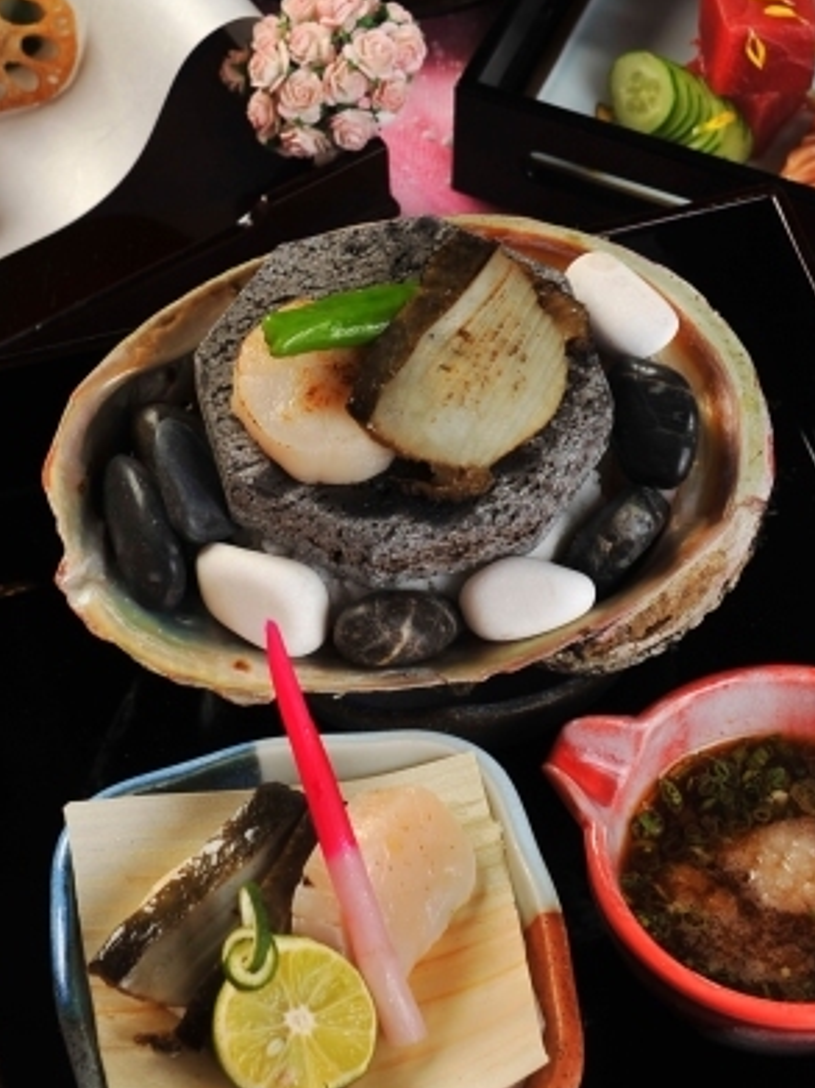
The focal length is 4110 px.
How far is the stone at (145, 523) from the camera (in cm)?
94.8
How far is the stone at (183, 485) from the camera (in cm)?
92.5
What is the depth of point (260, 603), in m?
0.929
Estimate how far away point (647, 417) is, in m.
0.922
